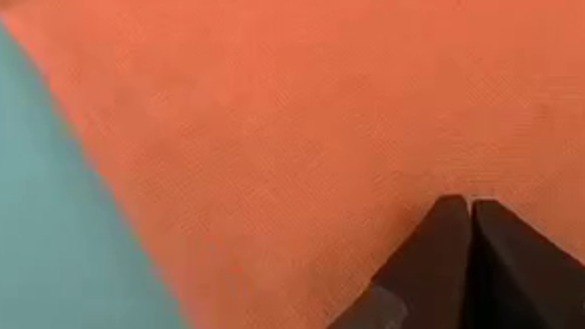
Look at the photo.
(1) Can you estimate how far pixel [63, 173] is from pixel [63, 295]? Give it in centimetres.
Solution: 2.2
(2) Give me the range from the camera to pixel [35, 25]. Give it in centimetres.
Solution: 13.3
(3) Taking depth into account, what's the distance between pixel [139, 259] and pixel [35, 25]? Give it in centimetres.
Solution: 5.0
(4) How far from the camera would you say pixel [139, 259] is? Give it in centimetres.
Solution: 12.2
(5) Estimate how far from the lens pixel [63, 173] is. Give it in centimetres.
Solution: 12.7
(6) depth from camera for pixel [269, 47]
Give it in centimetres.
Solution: 12.3
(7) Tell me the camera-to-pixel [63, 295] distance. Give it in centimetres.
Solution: 12.2
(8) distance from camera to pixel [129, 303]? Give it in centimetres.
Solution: 12.1
